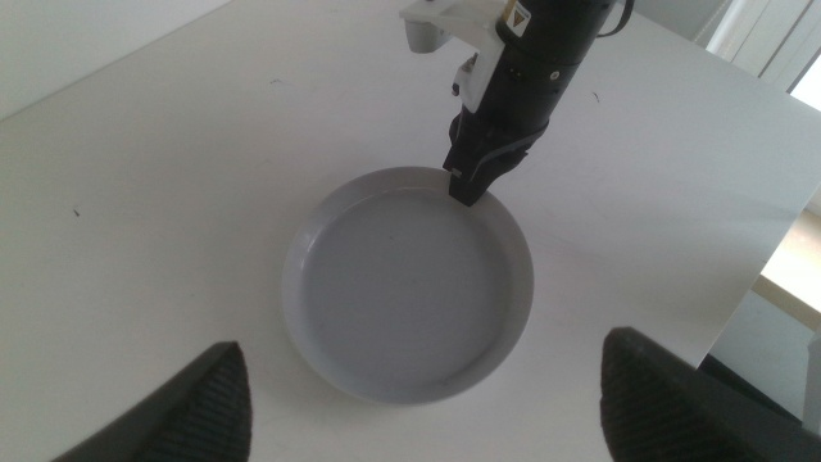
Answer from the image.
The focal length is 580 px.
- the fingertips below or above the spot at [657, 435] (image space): above
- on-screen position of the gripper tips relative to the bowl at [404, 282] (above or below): below
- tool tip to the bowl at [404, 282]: 35.2 cm
